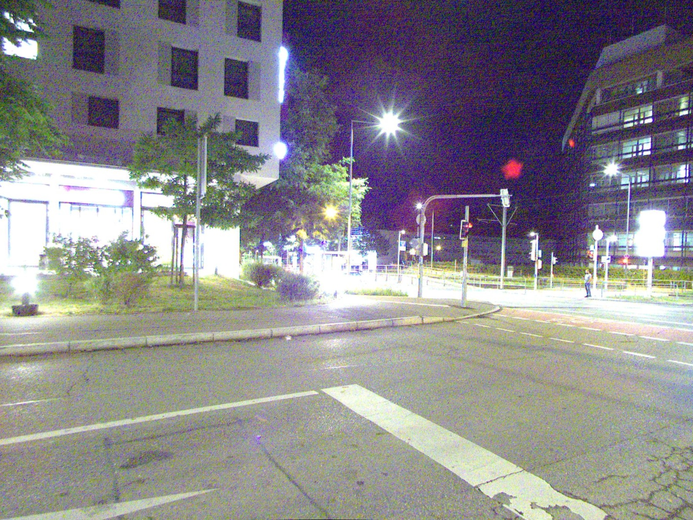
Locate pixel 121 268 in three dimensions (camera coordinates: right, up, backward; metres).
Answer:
(-5.72, -0.21, -10.55)

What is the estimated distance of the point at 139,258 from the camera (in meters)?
11.0

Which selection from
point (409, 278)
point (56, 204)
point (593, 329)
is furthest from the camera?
point (409, 278)

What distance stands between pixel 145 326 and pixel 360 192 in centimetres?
2830

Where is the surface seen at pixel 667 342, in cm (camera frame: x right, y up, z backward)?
(637, -157, -877)

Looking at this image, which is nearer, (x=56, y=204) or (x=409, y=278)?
(x=56, y=204)

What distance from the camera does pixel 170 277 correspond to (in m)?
14.6

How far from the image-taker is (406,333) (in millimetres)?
8682

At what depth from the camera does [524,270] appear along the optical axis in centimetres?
6427

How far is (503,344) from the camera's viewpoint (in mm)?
7851

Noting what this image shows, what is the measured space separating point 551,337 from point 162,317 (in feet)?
25.4

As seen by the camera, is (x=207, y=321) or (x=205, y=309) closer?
(x=207, y=321)

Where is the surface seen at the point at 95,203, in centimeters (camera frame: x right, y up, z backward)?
(-1123, 246, -1862)

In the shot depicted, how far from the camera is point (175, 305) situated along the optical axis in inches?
370

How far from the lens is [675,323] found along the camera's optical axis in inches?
468

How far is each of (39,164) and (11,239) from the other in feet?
11.6

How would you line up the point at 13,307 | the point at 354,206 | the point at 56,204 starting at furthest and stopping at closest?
the point at 354,206
the point at 56,204
the point at 13,307

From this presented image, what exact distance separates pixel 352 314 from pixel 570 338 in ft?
14.7

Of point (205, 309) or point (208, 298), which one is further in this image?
point (208, 298)

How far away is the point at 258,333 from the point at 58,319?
3.51 metres

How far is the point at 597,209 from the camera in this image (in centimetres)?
5958

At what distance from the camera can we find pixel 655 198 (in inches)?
2119

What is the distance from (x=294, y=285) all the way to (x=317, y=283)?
1037mm
